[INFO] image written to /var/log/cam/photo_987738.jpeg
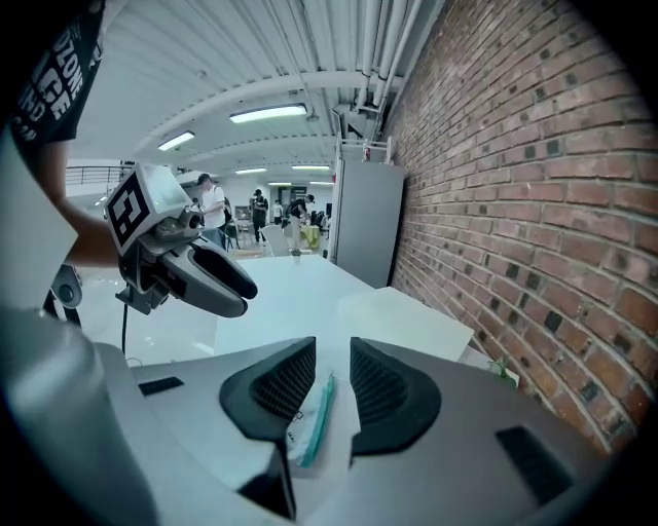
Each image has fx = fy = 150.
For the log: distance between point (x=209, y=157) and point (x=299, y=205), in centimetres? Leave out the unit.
329.8
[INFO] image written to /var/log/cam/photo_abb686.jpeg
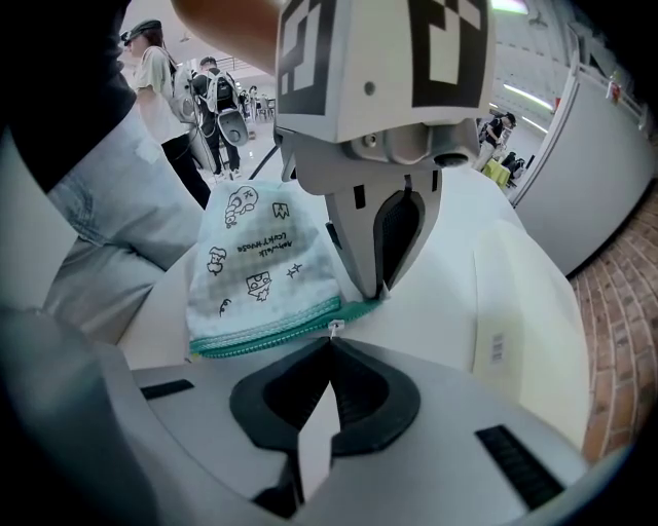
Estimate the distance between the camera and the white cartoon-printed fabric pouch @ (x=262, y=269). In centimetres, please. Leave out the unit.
13.7
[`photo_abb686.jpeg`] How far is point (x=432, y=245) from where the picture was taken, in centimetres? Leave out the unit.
19.5
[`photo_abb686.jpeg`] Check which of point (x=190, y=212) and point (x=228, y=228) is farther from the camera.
point (x=190, y=212)
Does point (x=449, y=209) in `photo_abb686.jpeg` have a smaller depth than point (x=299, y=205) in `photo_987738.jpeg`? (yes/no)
Yes.
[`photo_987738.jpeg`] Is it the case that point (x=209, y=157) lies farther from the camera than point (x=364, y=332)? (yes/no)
Yes.
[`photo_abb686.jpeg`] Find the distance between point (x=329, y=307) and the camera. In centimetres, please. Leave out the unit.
12.1
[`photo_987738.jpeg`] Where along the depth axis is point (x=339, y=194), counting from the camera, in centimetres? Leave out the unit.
123.2
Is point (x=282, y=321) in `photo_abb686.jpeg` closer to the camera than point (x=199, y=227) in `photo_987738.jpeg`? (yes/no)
Yes.
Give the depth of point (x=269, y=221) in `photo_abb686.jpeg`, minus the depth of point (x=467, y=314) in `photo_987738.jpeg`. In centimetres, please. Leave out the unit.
-33.1
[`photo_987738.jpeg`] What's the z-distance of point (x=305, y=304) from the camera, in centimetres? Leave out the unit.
52.4
